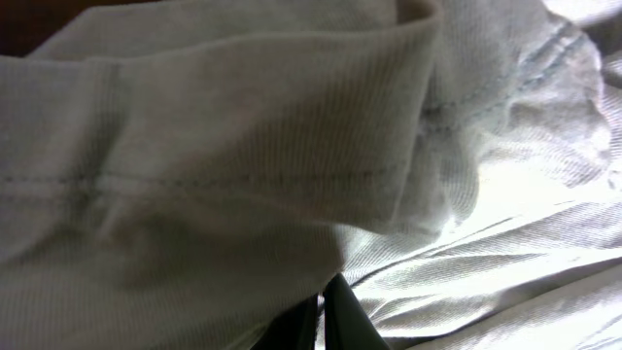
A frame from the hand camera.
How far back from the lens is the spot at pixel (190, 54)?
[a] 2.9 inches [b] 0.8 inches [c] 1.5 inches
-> [a]
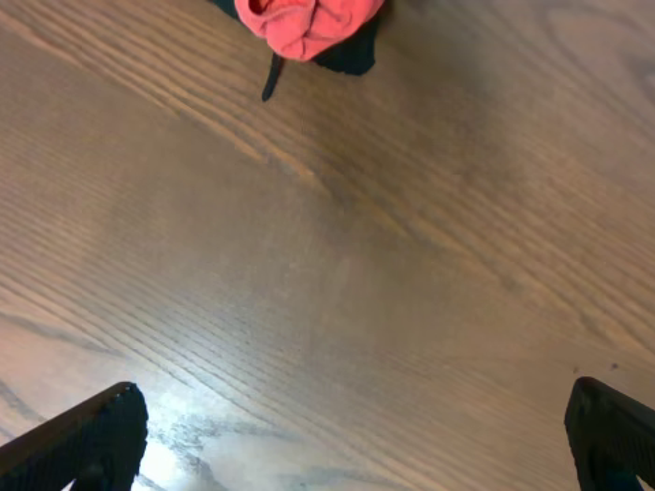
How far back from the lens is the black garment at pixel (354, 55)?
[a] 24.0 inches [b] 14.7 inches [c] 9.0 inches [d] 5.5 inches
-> [b]
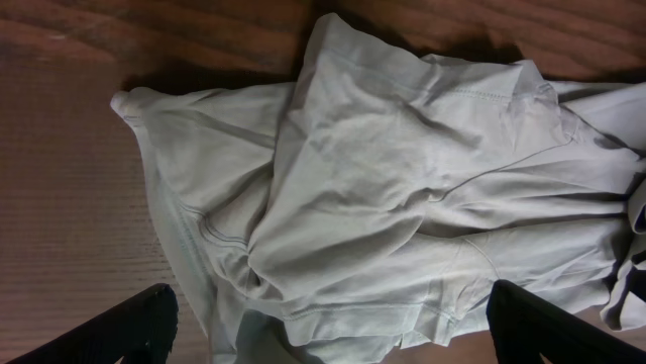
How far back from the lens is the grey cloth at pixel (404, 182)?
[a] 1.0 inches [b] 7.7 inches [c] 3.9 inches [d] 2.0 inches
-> [b]
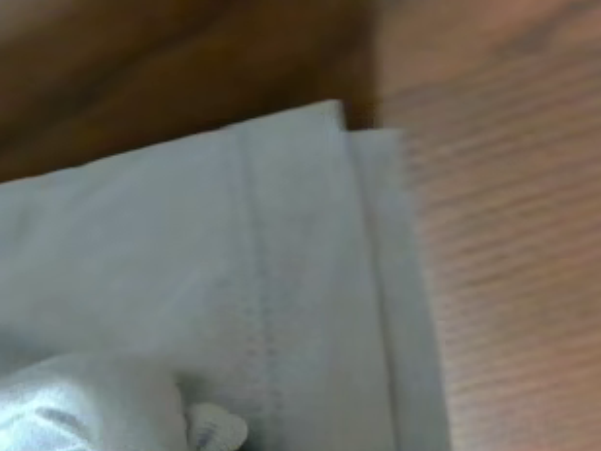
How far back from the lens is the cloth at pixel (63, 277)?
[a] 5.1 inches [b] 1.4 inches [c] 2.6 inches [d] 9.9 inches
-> [a]
